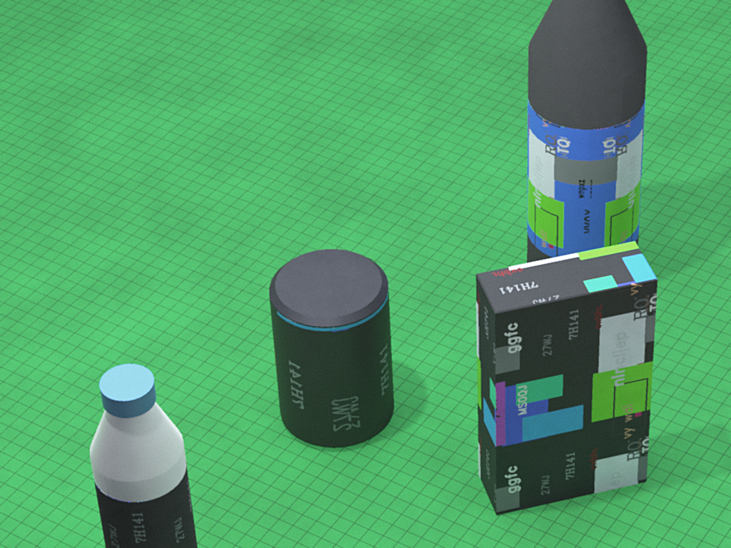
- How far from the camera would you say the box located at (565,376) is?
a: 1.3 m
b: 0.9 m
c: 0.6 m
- a
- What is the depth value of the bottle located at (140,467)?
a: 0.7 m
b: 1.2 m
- b
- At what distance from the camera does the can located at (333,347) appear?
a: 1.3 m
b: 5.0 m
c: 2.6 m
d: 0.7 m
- a
